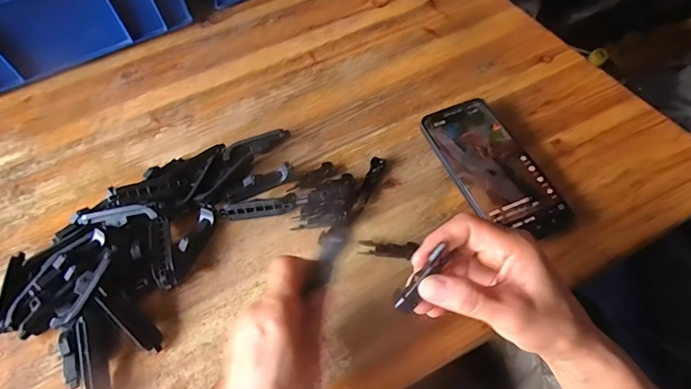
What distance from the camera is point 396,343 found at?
0.320m

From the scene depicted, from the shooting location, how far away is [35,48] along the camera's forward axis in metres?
0.511

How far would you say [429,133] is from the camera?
0.420 meters

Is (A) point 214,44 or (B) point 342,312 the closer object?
(B) point 342,312

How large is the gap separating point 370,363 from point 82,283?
0.248 m

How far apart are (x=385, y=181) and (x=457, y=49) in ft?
0.758

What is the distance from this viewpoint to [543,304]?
0.240 meters

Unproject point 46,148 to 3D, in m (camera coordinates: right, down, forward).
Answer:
(-0.350, -0.053, 0.468)

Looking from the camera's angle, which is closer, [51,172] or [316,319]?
[316,319]

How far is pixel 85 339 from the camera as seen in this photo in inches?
12.59

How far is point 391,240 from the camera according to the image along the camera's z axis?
0.372m

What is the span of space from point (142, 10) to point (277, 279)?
1.544ft

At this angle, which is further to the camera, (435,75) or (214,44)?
(214,44)

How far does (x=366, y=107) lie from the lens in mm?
472

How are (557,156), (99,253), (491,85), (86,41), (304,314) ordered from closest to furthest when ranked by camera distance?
(304,314)
(99,253)
(557,156)
(491,85)
(86,41)

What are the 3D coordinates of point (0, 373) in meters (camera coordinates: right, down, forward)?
(-0.284, 0.147, 0.325)

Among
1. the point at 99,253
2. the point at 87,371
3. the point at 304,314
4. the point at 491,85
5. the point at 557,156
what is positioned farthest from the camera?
the point at 491,85

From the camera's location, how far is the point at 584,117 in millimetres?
441

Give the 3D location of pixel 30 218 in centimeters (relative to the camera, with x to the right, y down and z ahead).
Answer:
(-32.6, 2.5, 41.3)

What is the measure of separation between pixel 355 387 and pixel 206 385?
11.7 cm

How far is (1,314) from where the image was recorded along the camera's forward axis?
0.336 m

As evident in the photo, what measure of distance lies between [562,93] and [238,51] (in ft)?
1.329

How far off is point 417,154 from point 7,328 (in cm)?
40.4
